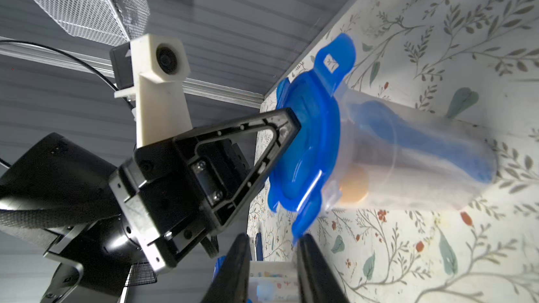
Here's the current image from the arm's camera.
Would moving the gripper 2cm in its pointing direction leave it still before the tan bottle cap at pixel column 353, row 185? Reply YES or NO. YES
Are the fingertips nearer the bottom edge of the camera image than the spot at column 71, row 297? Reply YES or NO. NO
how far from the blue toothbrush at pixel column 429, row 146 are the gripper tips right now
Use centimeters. 11.3
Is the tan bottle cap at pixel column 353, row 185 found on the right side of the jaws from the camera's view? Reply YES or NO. YES
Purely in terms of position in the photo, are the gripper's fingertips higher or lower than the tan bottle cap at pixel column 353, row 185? lower
